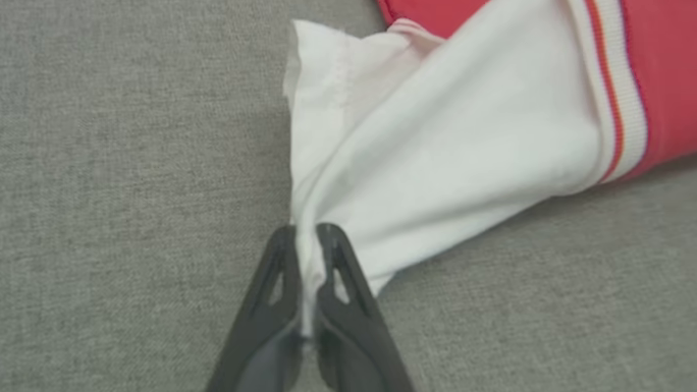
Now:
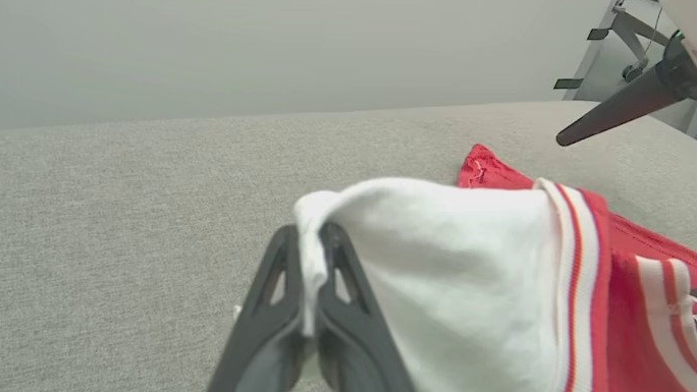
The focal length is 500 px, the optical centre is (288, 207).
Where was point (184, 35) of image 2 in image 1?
out of view
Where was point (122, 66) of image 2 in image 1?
out of view
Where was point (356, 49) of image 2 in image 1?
out of view
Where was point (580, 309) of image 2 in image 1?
moved
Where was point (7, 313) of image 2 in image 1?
[229, 103]
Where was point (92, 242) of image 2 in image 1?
[317, 17]
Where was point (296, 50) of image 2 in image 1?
out of view
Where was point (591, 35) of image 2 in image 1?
out of view
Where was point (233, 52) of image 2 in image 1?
out of view
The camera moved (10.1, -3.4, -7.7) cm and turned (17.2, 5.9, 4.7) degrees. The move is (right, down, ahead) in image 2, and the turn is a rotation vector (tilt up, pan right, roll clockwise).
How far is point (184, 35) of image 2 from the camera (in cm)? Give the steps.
In image 1: out of view, so can't triangulate
Estimated depth: about 62.9 cm
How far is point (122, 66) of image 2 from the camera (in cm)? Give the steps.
In image 1: out of view, so can't triangulate
Estimated depth: about 62.8 cm
